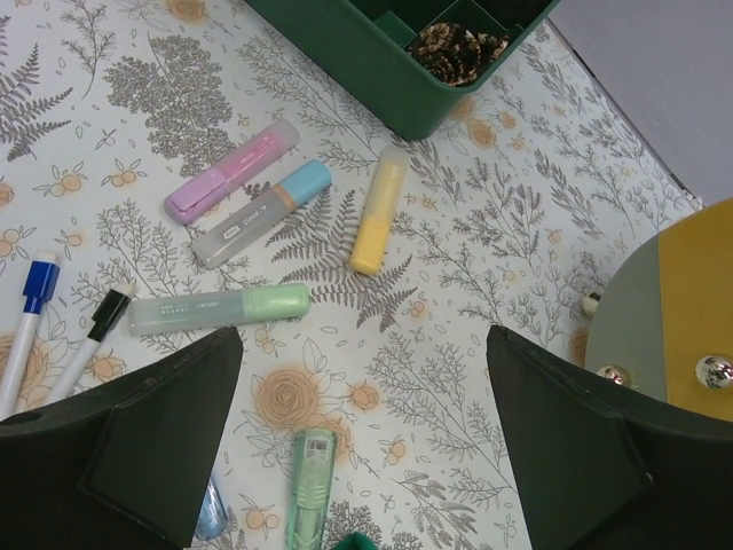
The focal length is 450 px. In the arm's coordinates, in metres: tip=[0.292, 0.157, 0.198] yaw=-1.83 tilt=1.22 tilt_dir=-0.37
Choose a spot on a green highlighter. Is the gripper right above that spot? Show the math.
Green highlighter: pixel (314, 444)
Where the gripper would land: (290, 389)
Offset right in the image ≈ 0.016 m
Offset up in the image ≈ -0.036 m
Image right, in the arm's axes = (cos(yaw), sin(yaw)) = (cos(-1.83), sin(-1.83)) = (-0.256, -0.967)
Image up, in the arm's axes = (-sin(yaw), cos(yaw)) = (0.967, -0.256)
Move = offset right × image right + offset up × image up = 0.016 × (-0.256, -0.967) + (-0.036) × (0.967, -0.256) = (-0.039, -0.006) m
Target = tip + move = (0.292, 0.157) + (-0.039, -0.006) = (0.253, 0.151) m
Distance to move = √((-0.039)² + (-0.006)²) = 0.039 m
Lined up (within 0.02 m)? 0.039 ≥ 0.02, so no
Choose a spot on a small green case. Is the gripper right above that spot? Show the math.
Small green case: pixel (357, 39)
Where the gripper would land: (290, 389)
Offset right in the image ≈ 0.027 m
Offset up in the image ≈ 0.253 m
Image right, in the arm's axes = (cos(yaw), sin(yaw)) = (cos(-1.83), sin(-1.83)) = (-0.256, -0.967)
Image up, in the arm's axes = (-sin(yaw), cos(yaw)) = (0.967, -0.256)
Move = offset right × image right + offset up × image up = 0.027 × (-0.256, -0.967) + 0.253 × (0.967, -0.256) = (0.238, -0.091) m
Target = tip + move = (0.292, 0.157) + (0.238, -0.091) = (0.530, 0.066) m
Distance to move = √(0.238² + (-0.091)²) = 0.255 m
Lined up (within 0.02 m)? 0.255 ≥ 0.02, so no
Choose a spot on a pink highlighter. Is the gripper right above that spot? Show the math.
Pink highlighter: pixel (218, 182)
Where the gripper would land: (290, 389)
Offset right in the image ≈ -0.064 m
Offset up in the image ≈ 0.142 m
Image right, in the arm's axes = (cos(yaw), sin(yaw)) = (cos(-1.83), sin(-1.83)) = (-0.256, -0.967)
Image up, in the arm's axes = (-sin(yaw), cos(yaw)) = (0.967, -0.256)
Move = offset right × image right + offset up × image up = -0.064 × (-0.256, -0.967) + 0.142 × (0.967, -0.256) = (0.154, 0.026) m
Target = tip + move = (0.292, 0.157) + (0.154, 0.026) = (0.446, 0.183) m
Distance to move = √(0.154² + 0.026²) = 0.156 m
Lined up (within 0.02 m)? 0.156 ≥ 0.02, so no
